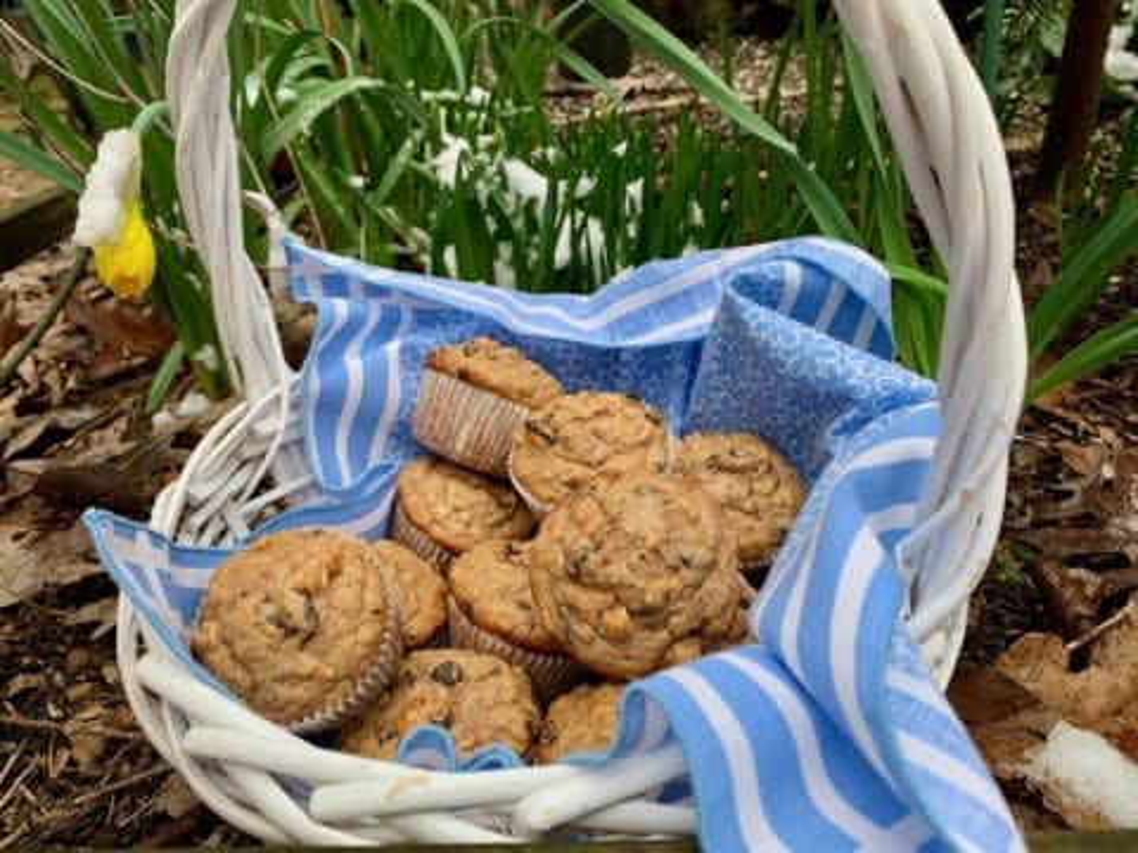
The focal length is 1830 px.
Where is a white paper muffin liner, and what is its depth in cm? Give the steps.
Pixel: (366, 681)
Opposite edges: (311, 733), (397, 600)
Span in pixels = sqrt((397 - 311)**2 + (733 - 600)**2) = 158 px
Real span ~ 5.5 cm
Depth = focal length * real span / span in pixels = 1830 * 5.5 / 158 = 63.7 cm
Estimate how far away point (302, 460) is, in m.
0.761
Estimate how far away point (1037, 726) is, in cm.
72.1
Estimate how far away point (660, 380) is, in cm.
76.6
